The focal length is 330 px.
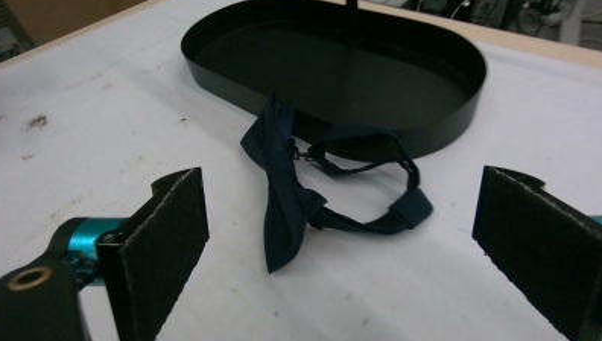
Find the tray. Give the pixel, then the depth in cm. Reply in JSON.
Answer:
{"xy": [408, 130], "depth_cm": 20.5}

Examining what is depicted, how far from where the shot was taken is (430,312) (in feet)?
0.519

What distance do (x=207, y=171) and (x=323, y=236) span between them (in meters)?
0.104

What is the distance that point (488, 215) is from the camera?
0.308 ft

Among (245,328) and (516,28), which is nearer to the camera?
(245,328)

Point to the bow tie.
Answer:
(283, 195)

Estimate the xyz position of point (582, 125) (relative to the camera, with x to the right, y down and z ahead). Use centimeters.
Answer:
(19.6, -3.1, 22.6)

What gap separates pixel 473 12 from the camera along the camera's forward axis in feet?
4.834

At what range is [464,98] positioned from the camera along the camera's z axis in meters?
0.260

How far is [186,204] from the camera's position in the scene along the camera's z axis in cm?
8.6

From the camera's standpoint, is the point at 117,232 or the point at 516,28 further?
the point at 516,28

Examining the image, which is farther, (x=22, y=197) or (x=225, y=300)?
(x=22, y=197)

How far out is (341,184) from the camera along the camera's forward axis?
220 millimetres

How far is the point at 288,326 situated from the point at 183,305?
0.059 meters

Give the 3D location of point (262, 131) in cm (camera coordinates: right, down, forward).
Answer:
(-2.8, -2.8, 23.9)

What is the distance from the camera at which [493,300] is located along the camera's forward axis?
0.518 feet

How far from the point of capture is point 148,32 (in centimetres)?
44.0

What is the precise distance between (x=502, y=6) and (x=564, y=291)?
1.709 m

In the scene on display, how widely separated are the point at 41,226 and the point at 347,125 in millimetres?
221
